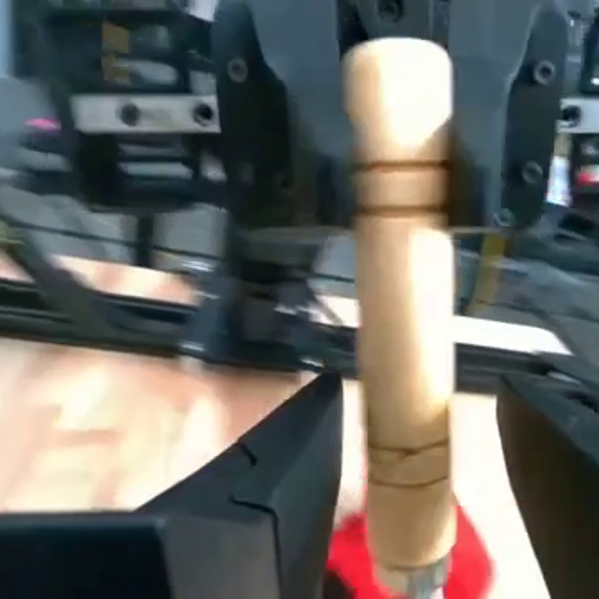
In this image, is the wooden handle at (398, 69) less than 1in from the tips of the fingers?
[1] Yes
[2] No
2
